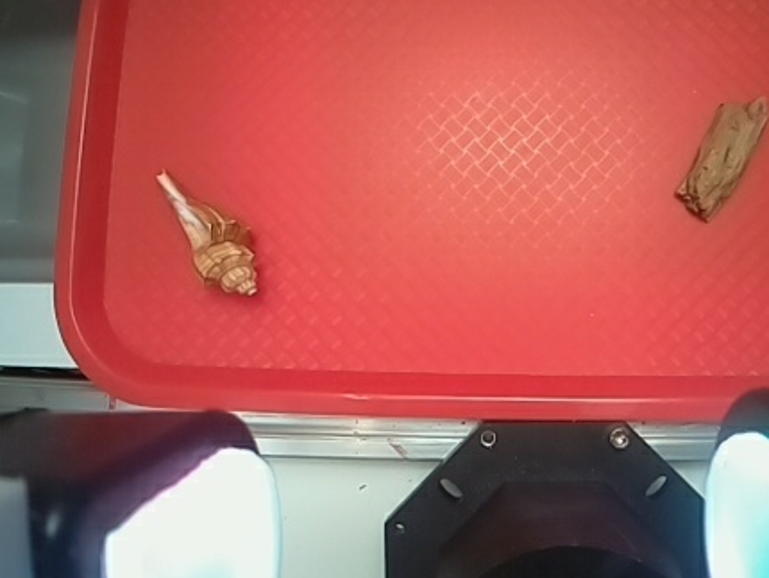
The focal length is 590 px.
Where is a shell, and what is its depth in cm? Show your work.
Pixel: (210, 238)
Edges: (188, 241), (236, 221)
Span in pixels = sqrt((236 - 188)^2 + (241 - 221)^2) = 52 px
Physical span ≈ 2.5 cm
Depth = focal length * physical span / span in pixels = 590 * 2.5 / 52 = 28.4 cm
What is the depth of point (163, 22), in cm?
30.6
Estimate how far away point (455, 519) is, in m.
0.254
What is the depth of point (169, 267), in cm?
29.6
